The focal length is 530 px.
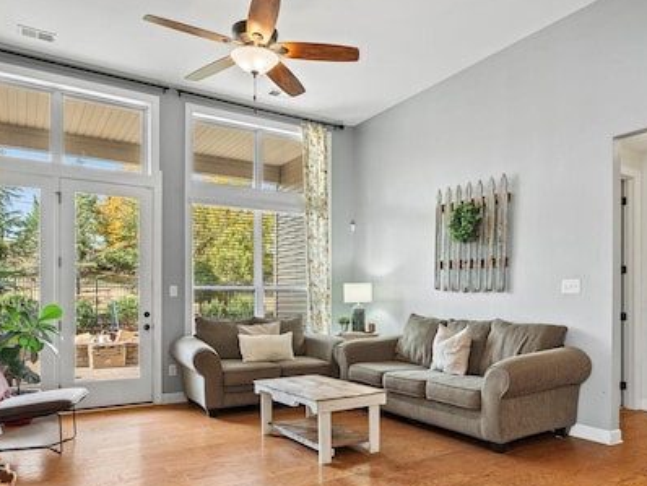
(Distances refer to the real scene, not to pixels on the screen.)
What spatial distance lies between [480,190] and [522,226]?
0.61m

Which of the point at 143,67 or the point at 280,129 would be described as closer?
the point at 143,67

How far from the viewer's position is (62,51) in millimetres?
5107

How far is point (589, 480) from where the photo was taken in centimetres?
292

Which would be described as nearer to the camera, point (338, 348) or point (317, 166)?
point (338, 348)

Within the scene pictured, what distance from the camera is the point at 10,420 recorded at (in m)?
3.49

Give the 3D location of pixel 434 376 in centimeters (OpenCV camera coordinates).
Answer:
(91, 109, 419)

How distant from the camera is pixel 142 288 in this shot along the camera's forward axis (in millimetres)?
5508

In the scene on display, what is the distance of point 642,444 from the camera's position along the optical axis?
366 cm

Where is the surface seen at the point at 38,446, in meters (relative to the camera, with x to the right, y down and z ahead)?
(-2.02, 1.45, 3.77)

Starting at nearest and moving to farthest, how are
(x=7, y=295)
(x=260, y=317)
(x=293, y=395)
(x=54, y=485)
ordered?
(x=54, y=485) → (x=293, y=395) → (x=7, y=295) → (x=260, y=317)

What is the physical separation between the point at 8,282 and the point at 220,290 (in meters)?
1.97

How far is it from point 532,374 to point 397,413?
133cm

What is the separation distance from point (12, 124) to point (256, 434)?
3.60 m

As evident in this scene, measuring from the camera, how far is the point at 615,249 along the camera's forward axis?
12.7ft

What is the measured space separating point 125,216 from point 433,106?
3.37m

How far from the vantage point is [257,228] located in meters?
6.27

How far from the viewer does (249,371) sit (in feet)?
16.0

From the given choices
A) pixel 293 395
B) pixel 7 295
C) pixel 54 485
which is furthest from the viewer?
pixel 7 295

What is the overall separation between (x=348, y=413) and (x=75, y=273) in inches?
115

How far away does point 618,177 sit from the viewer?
3982 mm

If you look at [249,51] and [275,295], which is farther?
[275,295]

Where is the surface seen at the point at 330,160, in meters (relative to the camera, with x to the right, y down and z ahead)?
(0.11, -1.02, 6.88)
